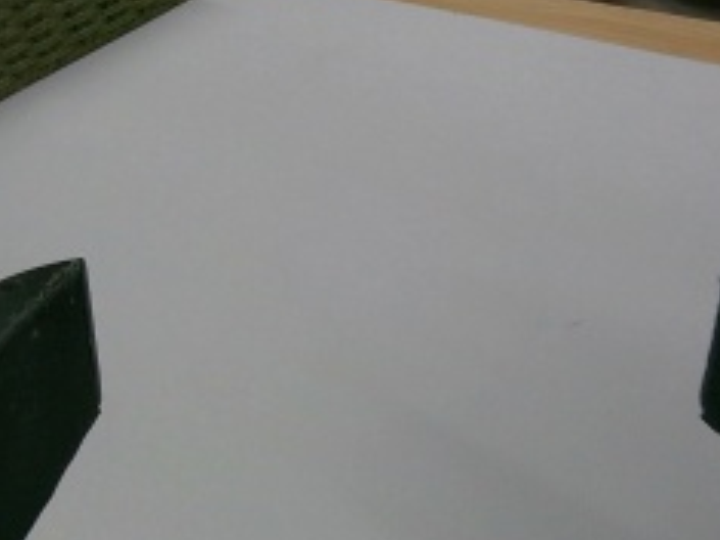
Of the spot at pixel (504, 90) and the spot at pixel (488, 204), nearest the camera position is the spot at pixel (488, 204).
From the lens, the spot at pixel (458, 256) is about 0.299 m away.
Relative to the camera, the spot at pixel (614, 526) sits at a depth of 0.209 m.
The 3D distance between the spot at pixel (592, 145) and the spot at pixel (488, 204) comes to 0.071 m.
